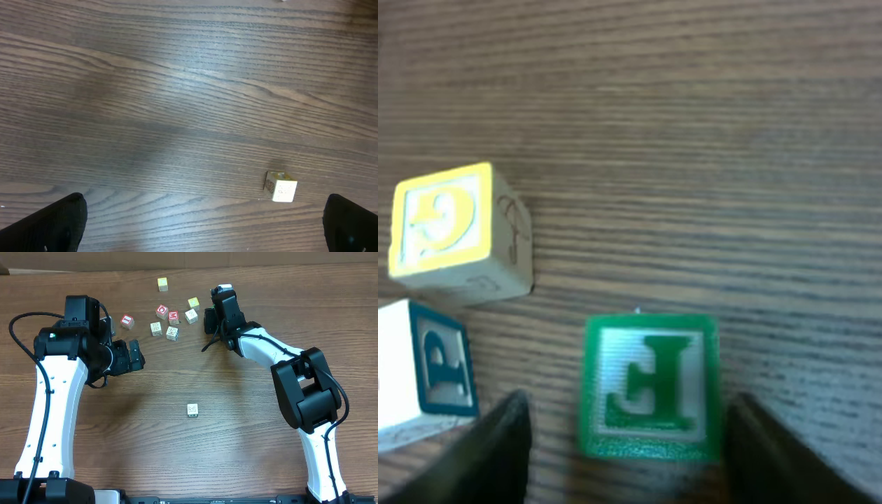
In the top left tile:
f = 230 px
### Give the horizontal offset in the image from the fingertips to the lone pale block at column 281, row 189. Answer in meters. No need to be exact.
Right: 0.10 metres.

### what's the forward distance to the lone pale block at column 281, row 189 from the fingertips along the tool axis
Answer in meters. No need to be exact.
Around 0.16 metres.

